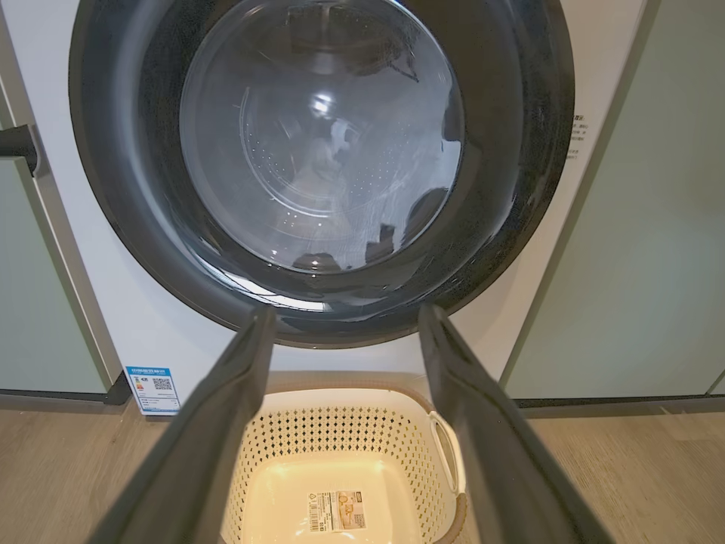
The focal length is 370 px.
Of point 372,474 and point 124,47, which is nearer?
point 124,47

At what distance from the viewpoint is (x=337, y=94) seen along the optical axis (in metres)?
0.38

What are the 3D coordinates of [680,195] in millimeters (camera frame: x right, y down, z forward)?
(390, -94, 449)

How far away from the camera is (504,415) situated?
66 mm

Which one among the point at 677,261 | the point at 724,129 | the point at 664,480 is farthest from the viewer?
the point at 664,480

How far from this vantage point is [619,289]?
528mm

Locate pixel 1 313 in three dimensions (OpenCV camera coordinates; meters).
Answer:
(-0.518, 0.061, 0.493)

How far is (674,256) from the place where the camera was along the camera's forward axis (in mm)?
501

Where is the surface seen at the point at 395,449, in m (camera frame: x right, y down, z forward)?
(0.053, 0.292, 0.608)

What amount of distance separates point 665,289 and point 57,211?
2.693 ft

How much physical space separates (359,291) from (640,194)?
14.15 inches

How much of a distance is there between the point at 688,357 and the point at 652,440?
19.2 centimetres

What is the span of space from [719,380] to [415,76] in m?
0.79

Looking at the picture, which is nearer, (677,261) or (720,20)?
(720,20)

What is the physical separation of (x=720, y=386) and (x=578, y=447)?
0.30m

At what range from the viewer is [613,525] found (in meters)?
0.57

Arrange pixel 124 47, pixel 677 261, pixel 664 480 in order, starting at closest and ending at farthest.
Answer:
pixel 124 47, pixel 677 261, pixel 664 480

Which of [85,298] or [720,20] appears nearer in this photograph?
[720,20]

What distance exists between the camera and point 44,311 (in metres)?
0.50

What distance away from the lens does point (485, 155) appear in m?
0.39

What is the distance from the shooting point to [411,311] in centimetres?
47.6

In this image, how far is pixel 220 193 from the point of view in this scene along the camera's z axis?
0.43 metres

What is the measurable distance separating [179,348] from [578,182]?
1.909ft
